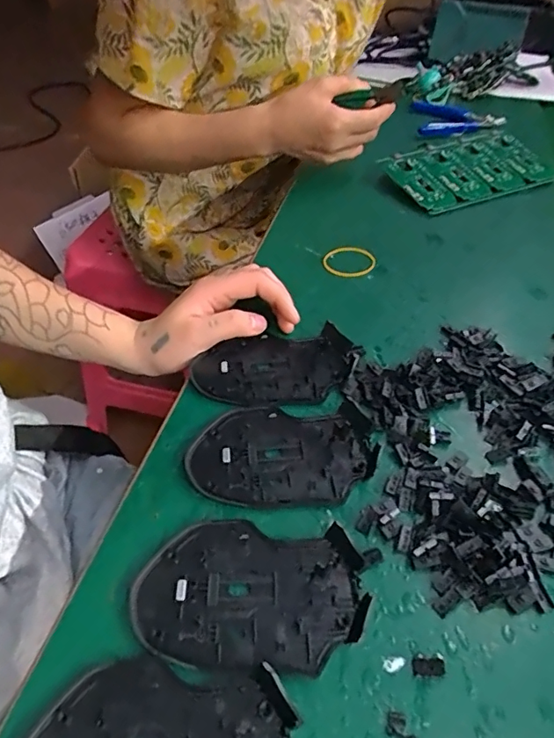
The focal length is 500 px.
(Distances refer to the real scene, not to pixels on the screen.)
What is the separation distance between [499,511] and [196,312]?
24.0 centimetres

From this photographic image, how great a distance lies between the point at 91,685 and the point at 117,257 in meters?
0.858

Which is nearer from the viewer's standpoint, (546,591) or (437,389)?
(546,591)

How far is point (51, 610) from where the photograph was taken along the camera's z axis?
1.123 ft

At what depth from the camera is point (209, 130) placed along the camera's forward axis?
1.897ft

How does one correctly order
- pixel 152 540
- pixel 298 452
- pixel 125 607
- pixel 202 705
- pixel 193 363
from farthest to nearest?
1. pixel 193 363
2. pixel 298 452
3. pixel 152 540
4. pixel 125 607
5. pixel 202 705

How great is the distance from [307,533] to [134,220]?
24.41 inches

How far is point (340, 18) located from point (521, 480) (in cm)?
60.2

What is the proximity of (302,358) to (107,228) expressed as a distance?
2.527 ft

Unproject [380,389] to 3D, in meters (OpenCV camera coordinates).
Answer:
(0.071, 0.014, 0.344)

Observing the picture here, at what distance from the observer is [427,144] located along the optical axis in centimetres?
62.0

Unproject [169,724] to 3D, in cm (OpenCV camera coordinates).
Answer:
(-4.7, 15.4, 21.6)

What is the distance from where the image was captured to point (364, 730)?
21.6cm

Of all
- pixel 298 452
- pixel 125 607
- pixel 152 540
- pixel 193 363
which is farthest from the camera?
pixel 193 363

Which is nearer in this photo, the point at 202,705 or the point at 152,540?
the point at 202,705

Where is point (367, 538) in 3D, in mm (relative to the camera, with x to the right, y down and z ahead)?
(50, 94, 277)

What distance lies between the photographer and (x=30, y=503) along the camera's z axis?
348 millimetres

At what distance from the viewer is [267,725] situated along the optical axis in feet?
0.703

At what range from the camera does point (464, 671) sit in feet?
0.766

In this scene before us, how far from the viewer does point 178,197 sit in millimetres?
745

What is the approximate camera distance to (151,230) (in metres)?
0.758

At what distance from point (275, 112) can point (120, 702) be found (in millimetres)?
541

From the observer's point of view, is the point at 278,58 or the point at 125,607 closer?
the point at 125,607
